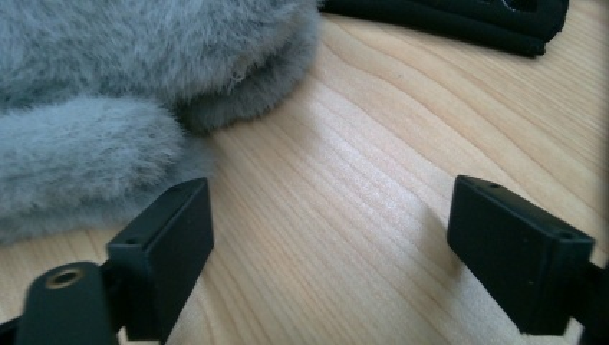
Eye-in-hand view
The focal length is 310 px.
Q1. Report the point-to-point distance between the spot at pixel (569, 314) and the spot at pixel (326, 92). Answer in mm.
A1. 101

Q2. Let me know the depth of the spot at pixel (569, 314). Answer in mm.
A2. 61

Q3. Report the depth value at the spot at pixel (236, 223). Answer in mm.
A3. 106

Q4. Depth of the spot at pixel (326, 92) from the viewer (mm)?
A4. 129

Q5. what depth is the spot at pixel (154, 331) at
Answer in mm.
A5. 62

